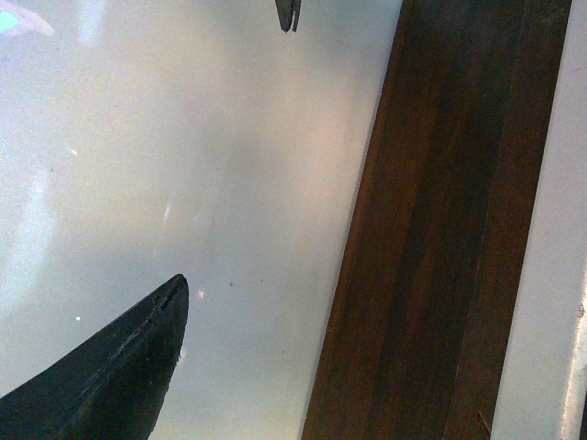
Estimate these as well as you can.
Operator: In this image, how far are the gripper's fingertips from the handle?
Robot: about 2.0 inches
